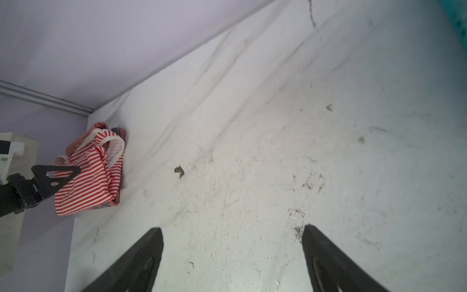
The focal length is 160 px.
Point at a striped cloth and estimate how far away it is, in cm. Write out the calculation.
Position in the image: (91, 190)
Endpoints: (87, 136), (91, 208)
Span in pixels = sqrt((91 - 87)^2 + (208 - 136)^2) = 72 px
Actual span: about 19.2 cm
Distance from the camera = focal length * actual span / span in pixels = 160 * 19.2 / 72 = 42.7 cm
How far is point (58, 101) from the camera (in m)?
0.615
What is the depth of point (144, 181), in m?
0.413
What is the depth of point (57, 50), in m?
0.421
